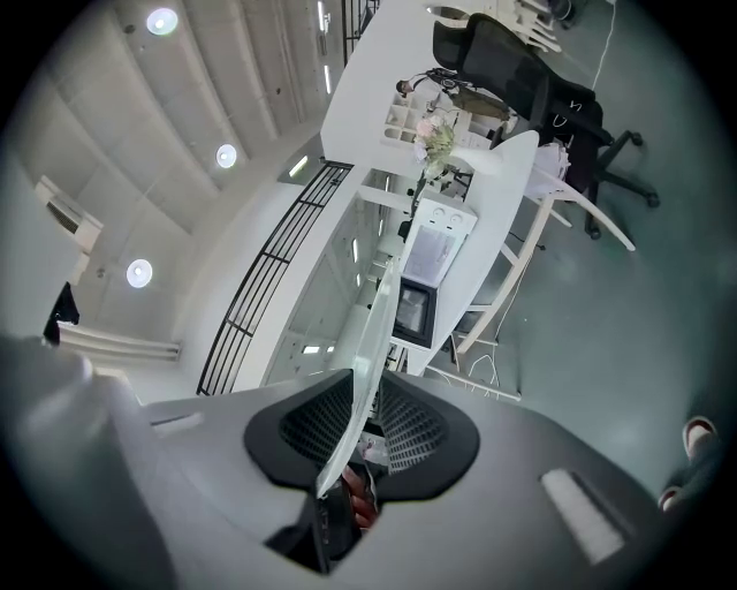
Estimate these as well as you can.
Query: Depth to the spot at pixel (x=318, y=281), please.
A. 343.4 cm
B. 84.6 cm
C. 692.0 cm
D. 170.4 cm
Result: A. 343.4 cm
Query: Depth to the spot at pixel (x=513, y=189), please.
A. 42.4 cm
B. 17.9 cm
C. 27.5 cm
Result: A. 42.4 cm
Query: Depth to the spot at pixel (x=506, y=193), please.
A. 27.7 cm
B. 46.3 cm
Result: B. 46.3 cm
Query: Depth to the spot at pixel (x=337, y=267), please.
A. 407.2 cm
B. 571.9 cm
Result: A. 407.2 cm
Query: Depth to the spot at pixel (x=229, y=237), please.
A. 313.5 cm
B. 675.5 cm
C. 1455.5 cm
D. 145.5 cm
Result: A. 313.5 cm
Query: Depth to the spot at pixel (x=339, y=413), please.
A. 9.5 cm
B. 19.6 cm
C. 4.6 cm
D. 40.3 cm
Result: A. 9.5 cm
